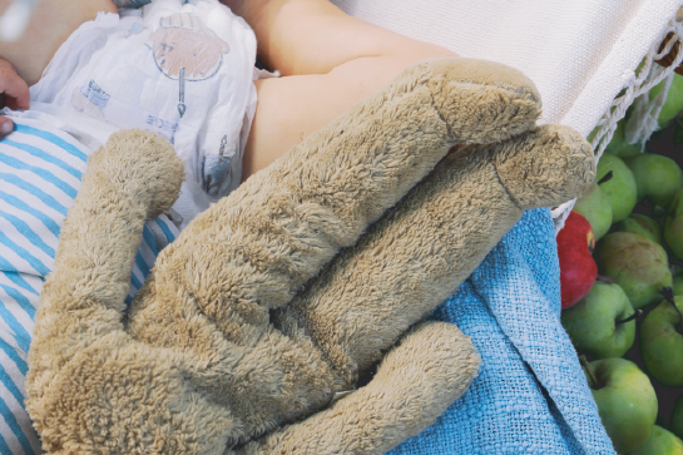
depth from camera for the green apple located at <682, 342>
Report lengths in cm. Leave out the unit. 90.9
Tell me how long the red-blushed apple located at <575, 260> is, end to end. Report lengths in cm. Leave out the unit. 6.6
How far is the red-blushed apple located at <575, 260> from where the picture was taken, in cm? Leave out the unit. 88.3
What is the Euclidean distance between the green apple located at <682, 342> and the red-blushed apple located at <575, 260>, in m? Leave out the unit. 0.105
